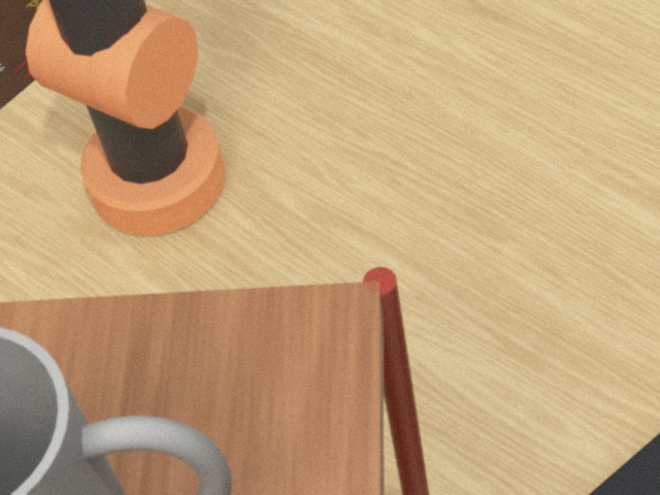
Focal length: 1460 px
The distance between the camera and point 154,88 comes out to 88.5cm.
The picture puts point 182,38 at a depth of 89.1cm.
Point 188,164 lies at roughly 96.8cm from the camera.
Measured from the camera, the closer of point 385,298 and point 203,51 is point 385,298.
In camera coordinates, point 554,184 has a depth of 96.5cm.
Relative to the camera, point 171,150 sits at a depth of 95.2cm.
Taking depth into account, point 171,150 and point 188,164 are 2.0cm apart.
